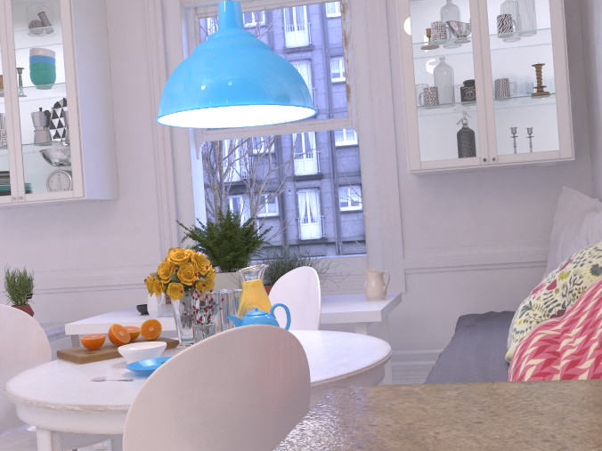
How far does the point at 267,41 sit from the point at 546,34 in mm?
1682

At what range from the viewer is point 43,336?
106 inches

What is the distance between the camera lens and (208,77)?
255 cm

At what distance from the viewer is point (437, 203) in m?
4.35

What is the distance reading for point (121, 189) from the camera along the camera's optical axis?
15.8ft

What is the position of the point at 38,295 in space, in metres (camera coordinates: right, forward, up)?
(-1.62, 4.98, -0.43)

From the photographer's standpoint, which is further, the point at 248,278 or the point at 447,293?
the point at 447,293

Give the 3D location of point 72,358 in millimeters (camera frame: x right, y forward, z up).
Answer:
(-733, 2586, -426)

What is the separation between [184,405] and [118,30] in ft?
12.4

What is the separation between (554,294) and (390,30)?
8.00 feet

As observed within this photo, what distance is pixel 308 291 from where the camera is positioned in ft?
10.6

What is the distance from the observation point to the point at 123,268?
190 inches

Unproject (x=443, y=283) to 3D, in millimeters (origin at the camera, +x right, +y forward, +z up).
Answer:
(790, 4358, -322)

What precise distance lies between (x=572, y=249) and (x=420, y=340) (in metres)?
1.05

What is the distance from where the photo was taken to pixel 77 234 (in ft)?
16.1

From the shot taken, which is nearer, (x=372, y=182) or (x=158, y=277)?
(x=158, y=277)

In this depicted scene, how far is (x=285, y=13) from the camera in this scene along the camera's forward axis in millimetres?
4696

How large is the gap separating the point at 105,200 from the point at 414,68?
2.07 m

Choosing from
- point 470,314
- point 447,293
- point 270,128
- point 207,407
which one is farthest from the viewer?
point 270,128

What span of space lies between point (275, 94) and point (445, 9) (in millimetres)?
1718

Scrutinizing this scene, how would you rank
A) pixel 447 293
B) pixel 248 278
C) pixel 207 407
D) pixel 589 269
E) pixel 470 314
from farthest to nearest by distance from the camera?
pixel 447 293 > pixel 470 314 > pixel 248 278 > pixel 589 269 > pixel 207 407

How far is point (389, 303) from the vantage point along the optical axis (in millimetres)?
3692

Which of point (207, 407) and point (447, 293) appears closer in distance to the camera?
point (207, 407)
